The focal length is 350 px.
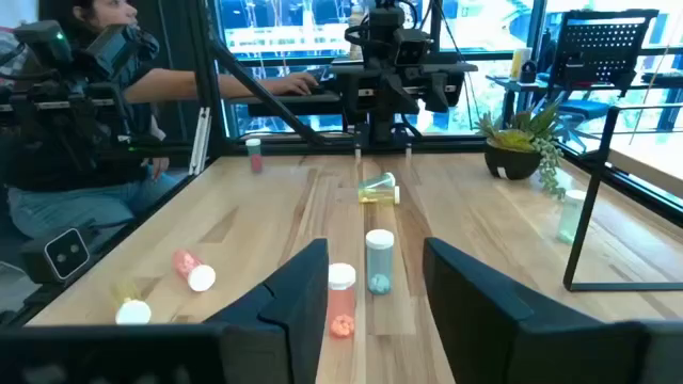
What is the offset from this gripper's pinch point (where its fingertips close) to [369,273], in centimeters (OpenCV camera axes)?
(1.1, 6.3, 23.7)

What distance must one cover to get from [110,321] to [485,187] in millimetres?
541

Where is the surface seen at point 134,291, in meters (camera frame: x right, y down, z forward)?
(-0.223, 0.104, 0.358)

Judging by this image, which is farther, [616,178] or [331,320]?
[616,178]

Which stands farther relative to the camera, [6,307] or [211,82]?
[211,82]

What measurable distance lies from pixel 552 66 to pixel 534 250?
219.1 centimetres

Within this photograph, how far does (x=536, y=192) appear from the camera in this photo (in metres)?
0.557

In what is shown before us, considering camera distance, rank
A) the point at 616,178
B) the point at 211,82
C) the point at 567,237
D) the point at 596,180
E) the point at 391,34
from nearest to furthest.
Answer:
the point at 596,180, the point at 567,237, the point at 391,34, the point at 616,178, the point at 211,82

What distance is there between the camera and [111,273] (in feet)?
1.270

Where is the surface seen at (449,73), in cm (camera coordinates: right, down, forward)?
(15.6, -18.4, 53.3)

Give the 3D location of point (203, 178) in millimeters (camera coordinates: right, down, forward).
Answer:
(-274, -26, 652)

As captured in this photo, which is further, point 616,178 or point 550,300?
point 616,178

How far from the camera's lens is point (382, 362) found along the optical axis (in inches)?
10.93

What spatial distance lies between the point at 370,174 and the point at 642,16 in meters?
2.310

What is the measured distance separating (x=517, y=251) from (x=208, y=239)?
1.268ft

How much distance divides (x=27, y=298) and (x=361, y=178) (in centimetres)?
47.0

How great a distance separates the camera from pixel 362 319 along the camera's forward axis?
0.320 meters

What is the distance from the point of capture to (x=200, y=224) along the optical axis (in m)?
0.486

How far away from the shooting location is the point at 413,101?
0.501 m

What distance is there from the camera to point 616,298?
33.8cm

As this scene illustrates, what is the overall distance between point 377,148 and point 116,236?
0.496 meters

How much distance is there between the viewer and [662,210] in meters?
0.485

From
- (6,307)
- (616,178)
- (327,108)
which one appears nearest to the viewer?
(6,307)

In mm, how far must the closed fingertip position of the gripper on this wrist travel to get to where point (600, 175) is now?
279

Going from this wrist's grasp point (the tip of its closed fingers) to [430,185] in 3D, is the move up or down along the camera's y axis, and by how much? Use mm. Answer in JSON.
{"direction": "up", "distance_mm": 31}

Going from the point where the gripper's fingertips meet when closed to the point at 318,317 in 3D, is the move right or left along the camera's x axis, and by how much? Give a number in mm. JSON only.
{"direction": "left", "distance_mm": 18}

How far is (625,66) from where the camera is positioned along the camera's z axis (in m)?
2.083
